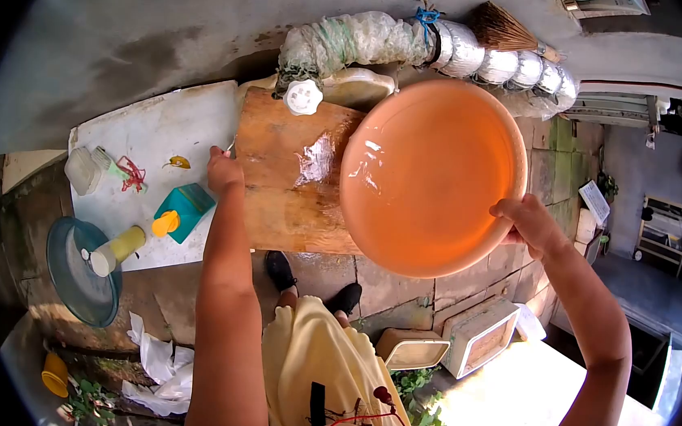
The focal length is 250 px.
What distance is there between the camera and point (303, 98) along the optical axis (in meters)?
0.260

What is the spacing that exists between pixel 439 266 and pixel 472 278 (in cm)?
142.4

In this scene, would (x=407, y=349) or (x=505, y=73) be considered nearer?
(x=505, y=73)

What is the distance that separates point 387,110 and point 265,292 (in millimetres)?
910

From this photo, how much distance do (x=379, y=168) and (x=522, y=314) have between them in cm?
211.1

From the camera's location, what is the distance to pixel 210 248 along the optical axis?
303 millimetres

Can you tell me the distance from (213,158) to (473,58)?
0.489 metres

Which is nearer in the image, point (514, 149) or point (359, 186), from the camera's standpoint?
point (514, 149)

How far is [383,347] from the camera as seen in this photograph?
1.172 m

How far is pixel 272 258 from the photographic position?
40.47 inches

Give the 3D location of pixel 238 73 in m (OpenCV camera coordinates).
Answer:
(-0.257, -0.344, 0.509)

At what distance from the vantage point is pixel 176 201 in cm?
37.4

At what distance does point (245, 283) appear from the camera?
28.7cm

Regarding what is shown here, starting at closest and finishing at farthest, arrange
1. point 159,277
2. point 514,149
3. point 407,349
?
point 514,149
point 159,277
point 407,349

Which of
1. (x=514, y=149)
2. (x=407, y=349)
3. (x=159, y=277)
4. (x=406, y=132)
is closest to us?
(x=514, y=149)

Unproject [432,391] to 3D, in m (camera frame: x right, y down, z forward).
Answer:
(0.613, 1.243, 1.314)

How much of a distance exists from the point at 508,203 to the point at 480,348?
1.737 metres

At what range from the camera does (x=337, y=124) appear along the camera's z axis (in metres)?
0.541

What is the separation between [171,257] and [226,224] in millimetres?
376

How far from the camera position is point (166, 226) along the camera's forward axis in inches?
12.12

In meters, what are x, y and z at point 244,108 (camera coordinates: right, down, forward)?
(-0.207, -0.219, 0.467)

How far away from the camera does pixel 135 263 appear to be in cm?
51.8

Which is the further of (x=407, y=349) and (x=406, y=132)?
(x=407, y=349)
